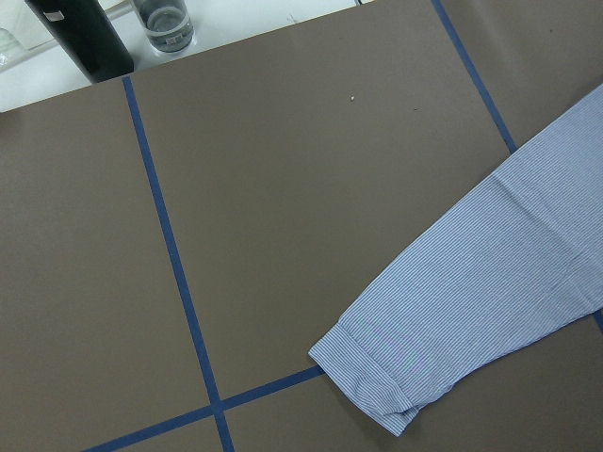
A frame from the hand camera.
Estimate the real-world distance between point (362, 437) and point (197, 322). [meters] 0.200 m
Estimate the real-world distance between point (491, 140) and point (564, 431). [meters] 0.314 m
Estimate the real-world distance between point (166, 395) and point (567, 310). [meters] 0.421 m
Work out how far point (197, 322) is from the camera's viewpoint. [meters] 0.456 m
